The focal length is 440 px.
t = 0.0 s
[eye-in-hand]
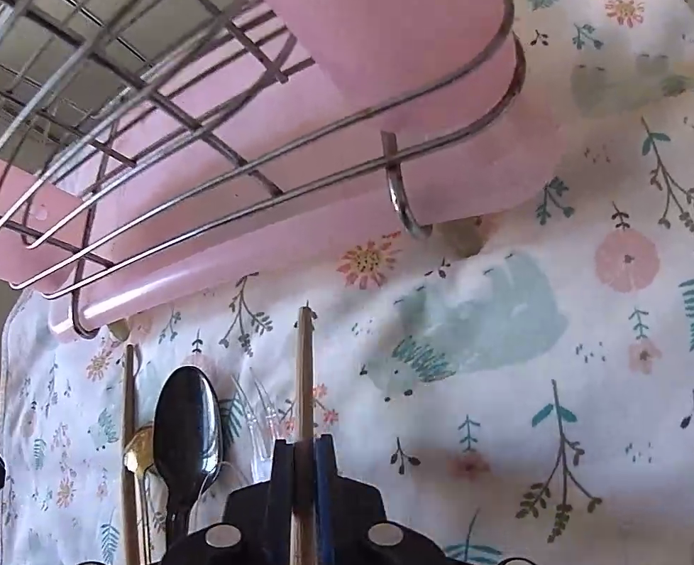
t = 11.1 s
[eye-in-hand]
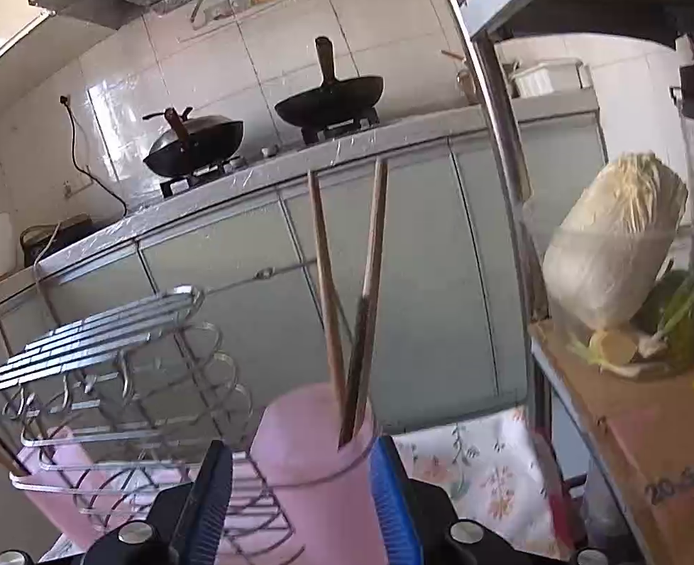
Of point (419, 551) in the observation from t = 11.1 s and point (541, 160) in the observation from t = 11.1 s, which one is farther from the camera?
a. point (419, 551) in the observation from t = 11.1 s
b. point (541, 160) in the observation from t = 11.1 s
b. point (541, 160) in the observation from t = 11.1 s
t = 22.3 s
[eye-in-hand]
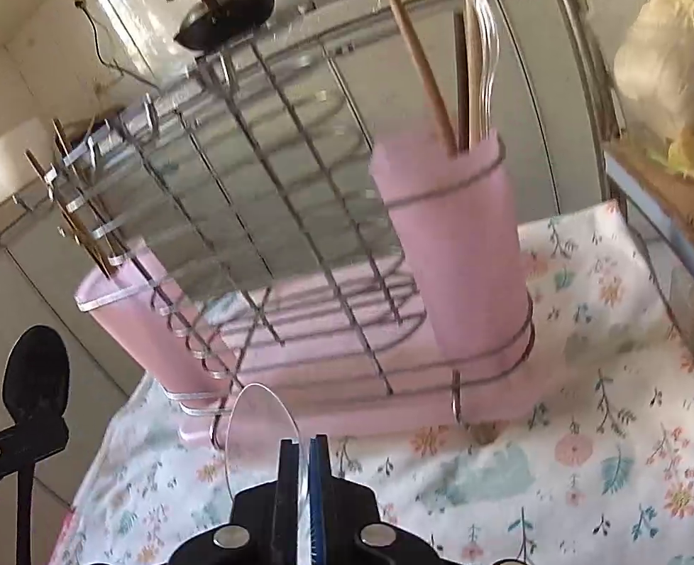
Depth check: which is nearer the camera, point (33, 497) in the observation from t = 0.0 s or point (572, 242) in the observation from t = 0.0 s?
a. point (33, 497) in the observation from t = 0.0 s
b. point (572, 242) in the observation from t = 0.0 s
b. point (572, 242) in the observation from t = 0.0 s
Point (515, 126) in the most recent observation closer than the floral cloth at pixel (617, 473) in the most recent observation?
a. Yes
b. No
b. No
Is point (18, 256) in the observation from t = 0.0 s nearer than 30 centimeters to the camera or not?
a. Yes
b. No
a. Yes
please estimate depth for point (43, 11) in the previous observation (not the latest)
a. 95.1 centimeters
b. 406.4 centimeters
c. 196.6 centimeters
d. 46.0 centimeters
a. 95.1 centimeters
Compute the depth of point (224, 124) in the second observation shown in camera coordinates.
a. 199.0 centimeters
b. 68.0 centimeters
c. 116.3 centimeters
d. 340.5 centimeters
c. 116.3 centimeters
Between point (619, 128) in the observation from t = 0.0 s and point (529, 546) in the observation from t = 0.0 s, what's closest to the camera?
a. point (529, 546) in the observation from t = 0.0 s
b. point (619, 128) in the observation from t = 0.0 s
a. point (529, 546) in the observation from t = 0.0 s
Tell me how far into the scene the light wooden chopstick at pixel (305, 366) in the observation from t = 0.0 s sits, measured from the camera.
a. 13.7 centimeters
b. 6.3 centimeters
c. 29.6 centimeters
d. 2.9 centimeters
a. 13.7 centimeters
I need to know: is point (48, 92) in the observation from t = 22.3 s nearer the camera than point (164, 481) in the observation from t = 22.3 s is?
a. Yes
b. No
b. No
